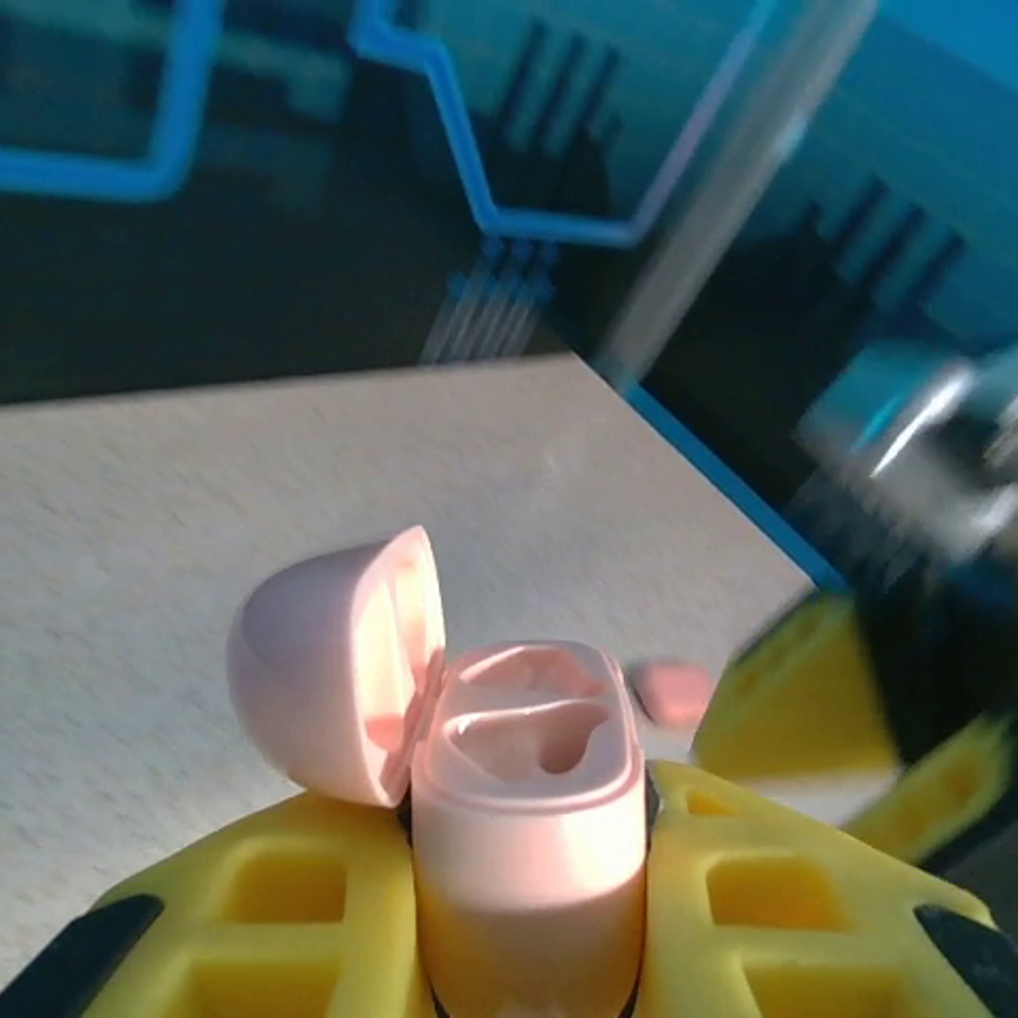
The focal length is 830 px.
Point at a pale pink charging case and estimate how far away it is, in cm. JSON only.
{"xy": [529, 815], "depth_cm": 6.5}
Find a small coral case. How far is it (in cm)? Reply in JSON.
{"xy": [671, 683], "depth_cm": 54.9}
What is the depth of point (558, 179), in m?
0.682
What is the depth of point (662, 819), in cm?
7.7
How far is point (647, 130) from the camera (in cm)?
71.0
